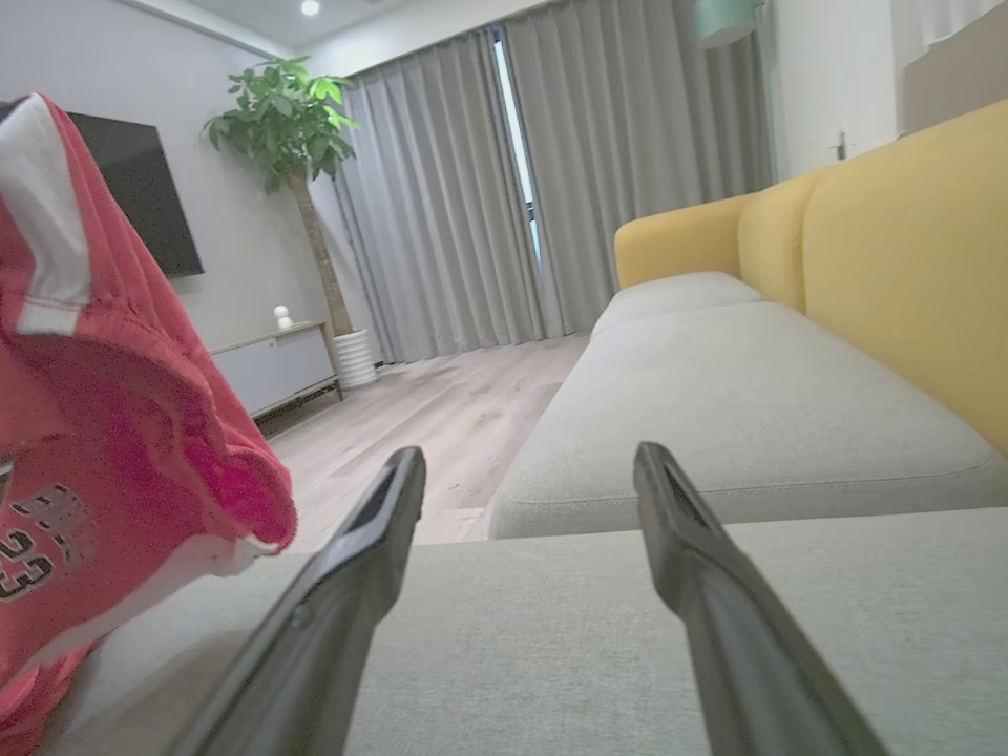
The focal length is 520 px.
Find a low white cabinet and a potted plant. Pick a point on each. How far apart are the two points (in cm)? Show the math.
Low white cabinet: pixel (270, 369), depth ≈ 257.6 cm
Potted plant: pixel (285, 116), depth ≈ 284.1 cm
Offset in the image plane ≈ 144.2 cm
Depth offset = 284.1 - 257.6 = 26.5 cm
Total distance = √(offset in the image plane² + depth offset²) = √(144.2² + 26.5²) = 146.6 cm
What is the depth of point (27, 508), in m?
0.260
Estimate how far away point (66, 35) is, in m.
2.098
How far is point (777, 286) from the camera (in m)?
1.595
